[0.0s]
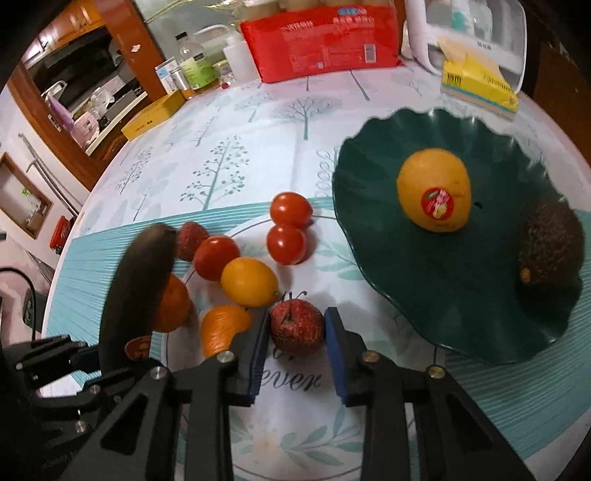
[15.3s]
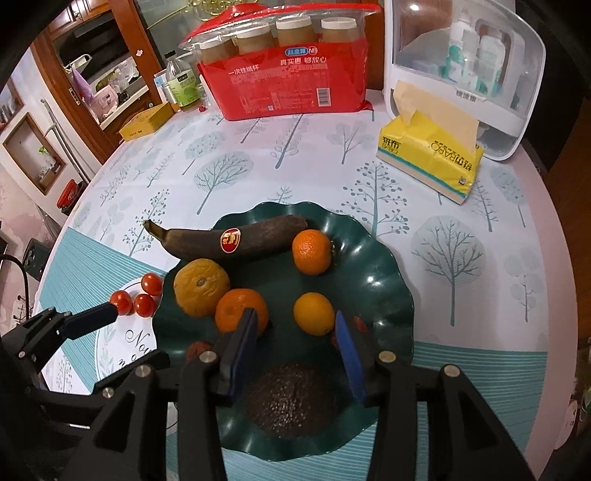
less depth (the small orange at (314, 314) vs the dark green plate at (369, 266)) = The small orange.
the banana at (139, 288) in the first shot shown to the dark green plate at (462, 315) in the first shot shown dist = 0.17 meters.
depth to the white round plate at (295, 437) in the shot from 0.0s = 0.10 meters.
